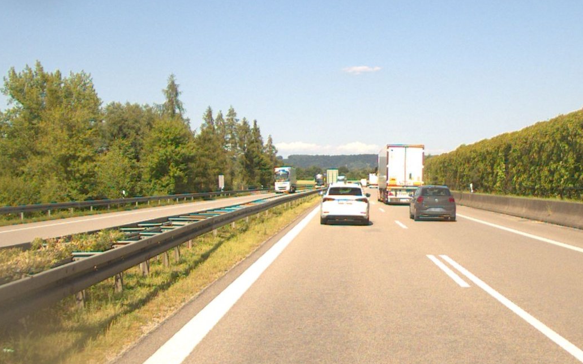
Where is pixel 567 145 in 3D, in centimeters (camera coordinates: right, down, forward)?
(1261, -158, 4100)

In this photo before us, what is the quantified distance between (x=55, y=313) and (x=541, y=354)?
525 cm

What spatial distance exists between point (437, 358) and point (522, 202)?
37.7 m

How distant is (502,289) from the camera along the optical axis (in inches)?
503

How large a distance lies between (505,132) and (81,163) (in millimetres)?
27302

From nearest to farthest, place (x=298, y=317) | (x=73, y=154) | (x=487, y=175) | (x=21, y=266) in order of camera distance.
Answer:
(x=21, y=266) < (x=298, y=317) < (x=73, y=154) < (x=487, y=175)

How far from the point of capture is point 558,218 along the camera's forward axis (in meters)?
35.7

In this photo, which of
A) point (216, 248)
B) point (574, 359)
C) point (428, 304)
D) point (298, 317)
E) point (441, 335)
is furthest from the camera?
point (216, 248)

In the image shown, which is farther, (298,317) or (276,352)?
(298,317)

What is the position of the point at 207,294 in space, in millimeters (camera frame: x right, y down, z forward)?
(-1091, 1402, 12022)

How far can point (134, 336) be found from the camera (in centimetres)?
888

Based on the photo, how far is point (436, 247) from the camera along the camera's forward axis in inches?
831

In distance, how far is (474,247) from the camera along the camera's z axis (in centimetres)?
2102

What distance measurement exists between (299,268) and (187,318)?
589cm

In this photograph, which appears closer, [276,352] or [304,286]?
[276,352]

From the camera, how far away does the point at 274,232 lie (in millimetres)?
26161

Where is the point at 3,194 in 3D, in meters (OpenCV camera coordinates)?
(-15.00, 0.62, 49.01)

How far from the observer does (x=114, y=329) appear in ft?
29.8

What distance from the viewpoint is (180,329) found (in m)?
9.29

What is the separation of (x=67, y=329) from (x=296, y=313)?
8.59ft

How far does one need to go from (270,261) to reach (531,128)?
114 feet

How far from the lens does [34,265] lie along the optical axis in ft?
27.8

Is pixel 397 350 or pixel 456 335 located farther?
pixel 456 335
